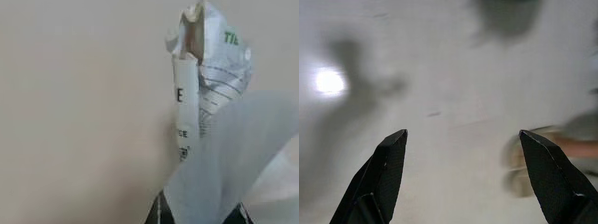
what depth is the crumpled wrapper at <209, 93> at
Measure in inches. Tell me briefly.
Approximately 3.9in.
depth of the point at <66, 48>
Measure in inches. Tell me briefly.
8.5in.
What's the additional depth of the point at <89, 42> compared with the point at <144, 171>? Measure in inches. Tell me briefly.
1.6in more distance.
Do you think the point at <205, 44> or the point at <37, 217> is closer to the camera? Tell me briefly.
The point at <205, 44> sits closer.
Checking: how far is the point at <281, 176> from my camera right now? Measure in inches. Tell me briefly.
It's about 4.7in away.
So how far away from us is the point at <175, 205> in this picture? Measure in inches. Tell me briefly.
3.1in.
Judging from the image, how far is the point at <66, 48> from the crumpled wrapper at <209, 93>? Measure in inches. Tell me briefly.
Estimated: 5.3in.
